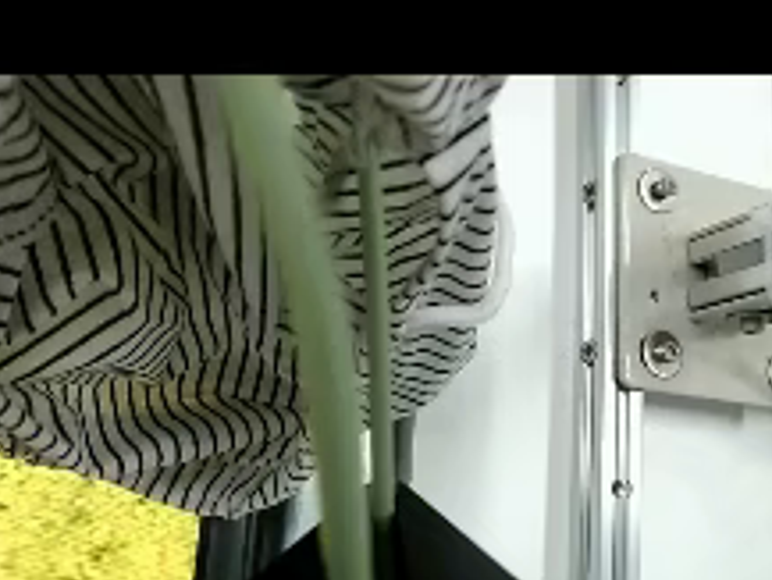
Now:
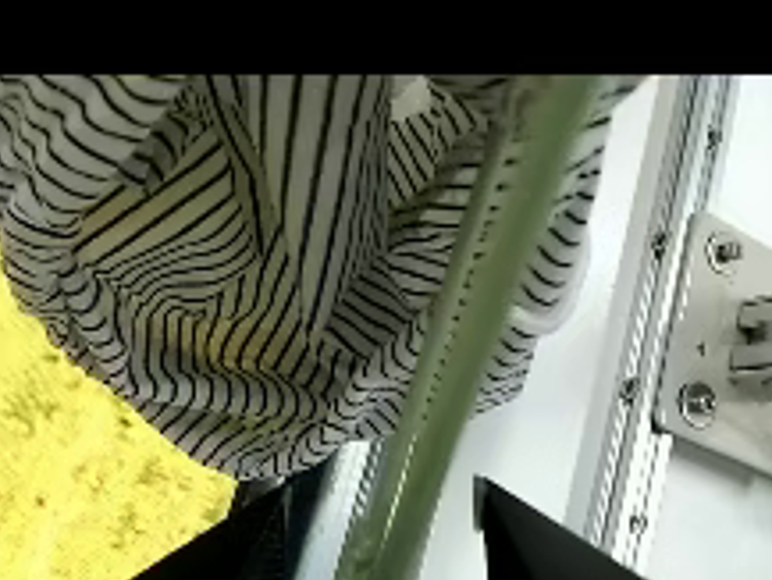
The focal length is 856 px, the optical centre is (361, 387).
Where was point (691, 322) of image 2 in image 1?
[638, 270]
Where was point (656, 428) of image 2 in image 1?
[623, 388]
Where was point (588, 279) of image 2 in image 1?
[518, 253]
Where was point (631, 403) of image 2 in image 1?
[593, 367]
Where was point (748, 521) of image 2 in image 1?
[744, 456]
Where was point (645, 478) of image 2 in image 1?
[621, 440]
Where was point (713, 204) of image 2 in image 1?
[636, 143]
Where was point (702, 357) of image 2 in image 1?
[657, 304]
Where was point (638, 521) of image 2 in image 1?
[622, 485]
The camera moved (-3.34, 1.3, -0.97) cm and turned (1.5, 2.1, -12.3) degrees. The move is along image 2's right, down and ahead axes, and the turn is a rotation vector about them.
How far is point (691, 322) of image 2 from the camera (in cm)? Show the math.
In image 1: (638, 270)
Lens distortion: small
Corrected for the turn = (638, 270) rotated by (-1.5, -2.1, 12.3) degrees = (619, 351)
Parallax in x = 619 − 691 = -72 px
Pixels from centre = 619 − 361 = 258 px
Depth = (focal length × move right − pixels from centre × move ahead) ÷ parallax = (856 × (-3.34) − 258 × (-0.97)) ÷ (-72) = (-2859.04 − (-250.26)) ÷ (-72) = -2608.78 ÷ (-72) = 36.2 cm
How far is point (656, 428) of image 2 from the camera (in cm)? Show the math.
In image 1: (623, 388)
Lens distortion: small
Corrected for the turn = (623, 388) rotated by (-1.5, -2.1, 12.3) degrees = (581, 462)
Parallax in x = 581 − 656 = -75 px
Pixels from centre = 581 − 361 = 220 px
Depth = (focal length × move right − pixels from centre × move ahead) ÷ parallax = (856 × (-3.34) − 220 × (-0.97)) ÷ (-75) = (-2859.04 − (-213.4)) ÷ (-75) = -2645.64 ÷ (-75) = 35.3 cm
